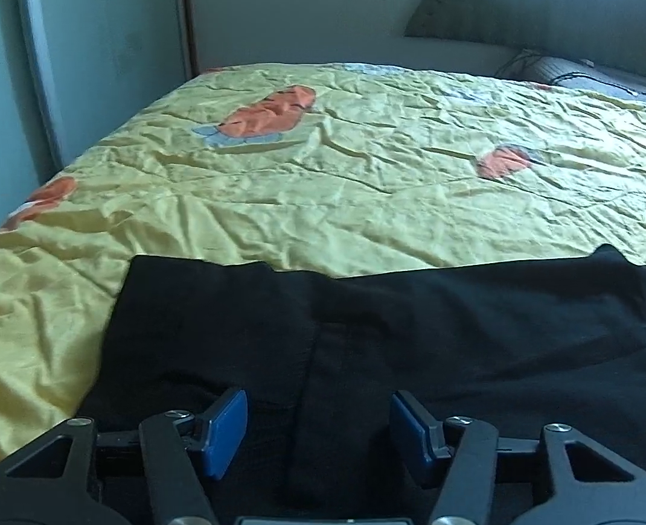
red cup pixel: not in frame
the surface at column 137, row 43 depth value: 42.8 inches
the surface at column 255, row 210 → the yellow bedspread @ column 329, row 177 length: 3.0 inches
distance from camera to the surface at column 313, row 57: 55.7 inches
